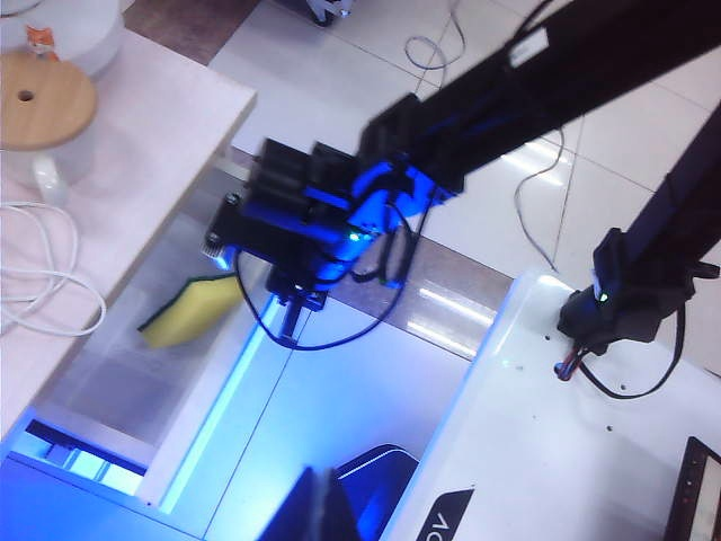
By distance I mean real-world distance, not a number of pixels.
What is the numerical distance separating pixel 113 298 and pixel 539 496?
1.402 feet

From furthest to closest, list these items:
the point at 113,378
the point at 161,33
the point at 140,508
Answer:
the point at 161,33 → the point at 140,508 → the point at 113,378

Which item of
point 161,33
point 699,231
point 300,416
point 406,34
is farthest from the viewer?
point 406,34

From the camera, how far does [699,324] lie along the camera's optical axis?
62.48 inches

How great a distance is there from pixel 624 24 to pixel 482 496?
0.384 m

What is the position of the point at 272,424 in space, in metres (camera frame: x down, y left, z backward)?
(0.344, 0.222, -1.157)

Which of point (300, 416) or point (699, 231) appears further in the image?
point (300, 416)

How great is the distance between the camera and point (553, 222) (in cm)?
164.8

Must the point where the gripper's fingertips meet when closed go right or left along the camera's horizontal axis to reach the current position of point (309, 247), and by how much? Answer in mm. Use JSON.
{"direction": "left", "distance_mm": 43}

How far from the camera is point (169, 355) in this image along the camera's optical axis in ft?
1.944

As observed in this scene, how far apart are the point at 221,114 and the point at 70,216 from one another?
19.4 cm

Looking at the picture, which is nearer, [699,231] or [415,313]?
[699,231]

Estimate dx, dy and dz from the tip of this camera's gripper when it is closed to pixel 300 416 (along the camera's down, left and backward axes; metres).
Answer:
(0.295, 0.152, -1.084)

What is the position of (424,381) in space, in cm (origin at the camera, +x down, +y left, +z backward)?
(27.7, -13.6, -129.2)

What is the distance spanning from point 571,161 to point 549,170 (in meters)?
0.115

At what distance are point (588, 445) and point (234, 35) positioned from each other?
163.9 centimetres

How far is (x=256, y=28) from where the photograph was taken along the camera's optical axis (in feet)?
5.629

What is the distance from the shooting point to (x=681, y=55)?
0.234 metres

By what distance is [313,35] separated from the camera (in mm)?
1774

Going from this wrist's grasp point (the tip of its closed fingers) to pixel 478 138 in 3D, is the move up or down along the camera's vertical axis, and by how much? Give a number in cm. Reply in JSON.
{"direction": "up", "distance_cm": 11.5}

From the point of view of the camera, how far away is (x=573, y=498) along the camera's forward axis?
0.478m

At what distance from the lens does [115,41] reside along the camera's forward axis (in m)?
0.543

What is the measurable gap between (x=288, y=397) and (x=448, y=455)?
0.780 metres

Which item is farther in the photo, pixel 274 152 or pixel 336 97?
pixel 336 97

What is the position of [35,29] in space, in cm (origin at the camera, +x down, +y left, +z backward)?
(-20.9, 28.8, -43.9)

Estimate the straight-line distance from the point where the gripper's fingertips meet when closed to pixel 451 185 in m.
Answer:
0.252

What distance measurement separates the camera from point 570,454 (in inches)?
19.53
